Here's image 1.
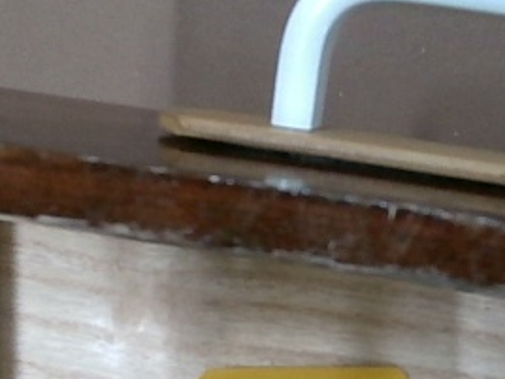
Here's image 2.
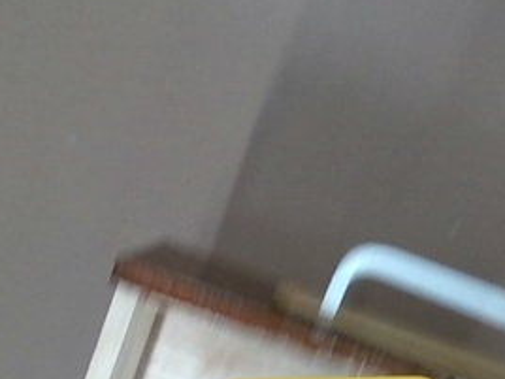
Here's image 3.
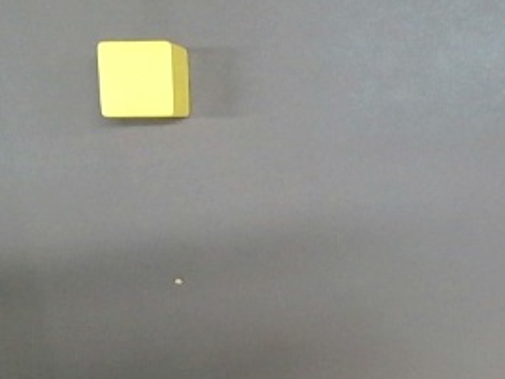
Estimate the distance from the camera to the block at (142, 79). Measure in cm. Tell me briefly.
The block at (142, 79) sits about 51.4 cm away.
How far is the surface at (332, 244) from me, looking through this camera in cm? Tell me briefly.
The depth is 55.7 cm.
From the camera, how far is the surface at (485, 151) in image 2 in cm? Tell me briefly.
That's 43.0 cm.
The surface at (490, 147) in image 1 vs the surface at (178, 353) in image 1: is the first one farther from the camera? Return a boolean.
true
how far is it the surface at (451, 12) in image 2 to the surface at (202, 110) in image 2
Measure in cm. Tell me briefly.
~15.8 cm
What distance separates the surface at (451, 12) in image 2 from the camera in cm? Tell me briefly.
I'd estimate 42.5 cm.
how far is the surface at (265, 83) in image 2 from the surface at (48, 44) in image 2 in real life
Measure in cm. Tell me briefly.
12.9 cm
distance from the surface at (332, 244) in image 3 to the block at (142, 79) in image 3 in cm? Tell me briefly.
Close to 18.0 cm.
